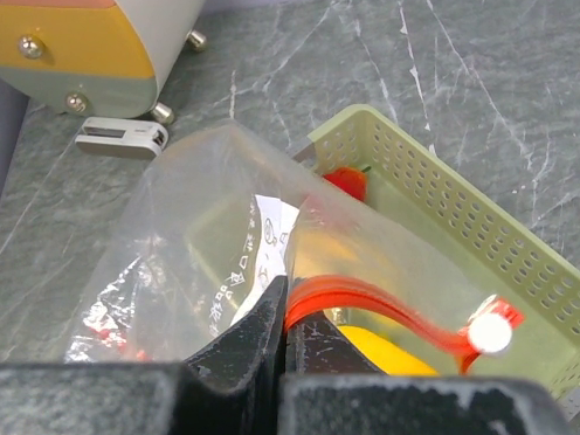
**Question:** Okay, the spot at pixel <425, 211> versus the spot at pixel <194, 101>: which one's closer to the camera?
(a) the spot at pixel <425, 211>
(b) the spot at pixel <194, 101>
**Answer:** (a) the spot at pixel <425, 211>

**Question:** Work out how far the spot at pixel <325, 11> is from the camera's viewpoint.
(a) 61.7cm
(b) 134.9cm
**Answer:** (a) 61.7cm

**Question:** Please tell me the depth of the spot at pixel <26, 4> as seen from the camera.
(a) 42.2cm
(b) 148.0cm
(c) 79.0cm
**Answer:** (a) 42.2cm

